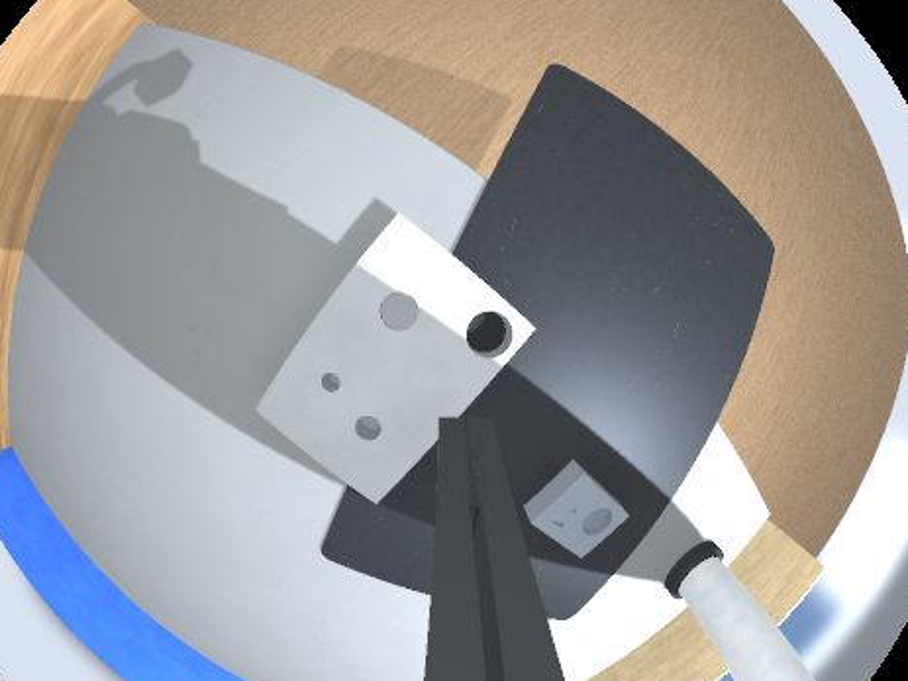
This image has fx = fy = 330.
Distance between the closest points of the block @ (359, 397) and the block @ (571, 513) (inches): 4.2
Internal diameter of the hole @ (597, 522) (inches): 1.2
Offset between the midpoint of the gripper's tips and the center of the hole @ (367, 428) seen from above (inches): 2.8
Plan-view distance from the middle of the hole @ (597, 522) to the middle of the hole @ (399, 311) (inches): 9.3
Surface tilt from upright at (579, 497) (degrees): 89
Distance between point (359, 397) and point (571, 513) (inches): 7.5
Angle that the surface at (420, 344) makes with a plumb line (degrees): 90
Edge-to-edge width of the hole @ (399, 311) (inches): 1.0
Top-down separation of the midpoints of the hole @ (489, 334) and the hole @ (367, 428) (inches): 4.1
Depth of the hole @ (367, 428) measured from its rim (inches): 0.8
